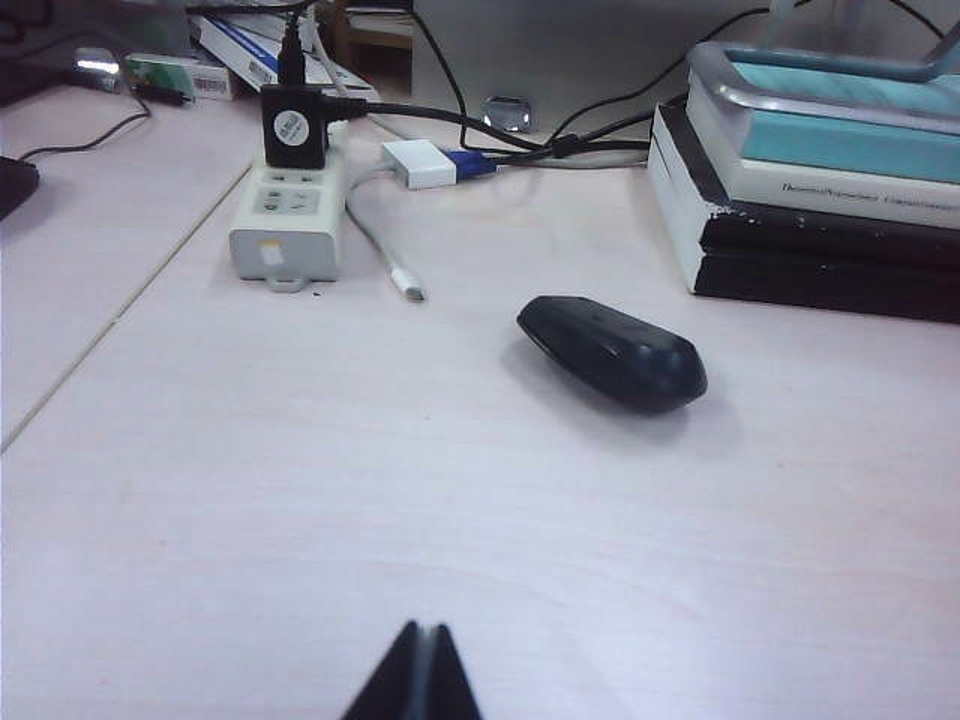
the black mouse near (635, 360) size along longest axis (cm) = 9.7
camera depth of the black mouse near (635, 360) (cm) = 30.2
